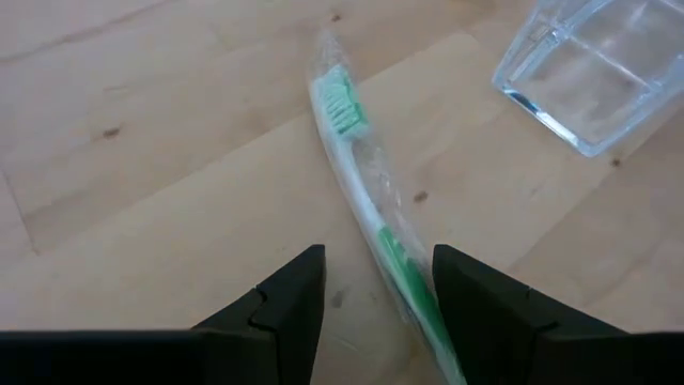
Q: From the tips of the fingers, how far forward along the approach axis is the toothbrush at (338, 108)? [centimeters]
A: 4.3 cm.
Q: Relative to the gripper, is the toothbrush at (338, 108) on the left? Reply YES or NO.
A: YES.
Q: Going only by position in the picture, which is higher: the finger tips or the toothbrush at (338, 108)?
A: The toothbrush at (338, 108).
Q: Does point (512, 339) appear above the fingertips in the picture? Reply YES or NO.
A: NO.
